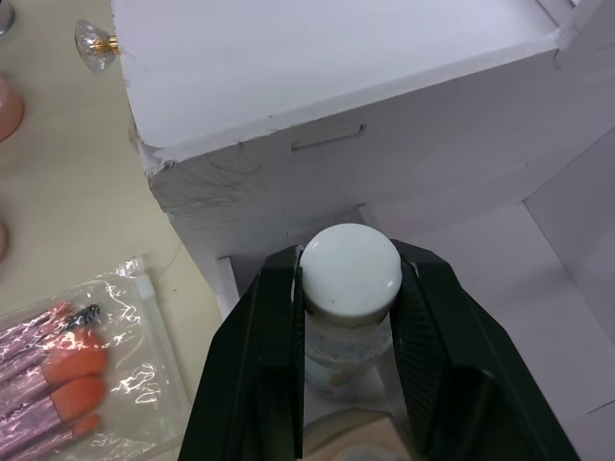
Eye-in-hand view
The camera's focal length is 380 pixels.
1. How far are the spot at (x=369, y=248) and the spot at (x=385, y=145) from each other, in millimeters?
Approximately 33 mm.
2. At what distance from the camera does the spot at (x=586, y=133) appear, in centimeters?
It's about 14.7 cm away.
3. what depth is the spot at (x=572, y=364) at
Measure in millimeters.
Estimated at 175 mm.
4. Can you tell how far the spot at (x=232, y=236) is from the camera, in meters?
I'd say 0.121 m.
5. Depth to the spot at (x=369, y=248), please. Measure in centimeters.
Estimated at 8.4 cm.
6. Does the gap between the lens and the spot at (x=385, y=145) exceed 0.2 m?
no
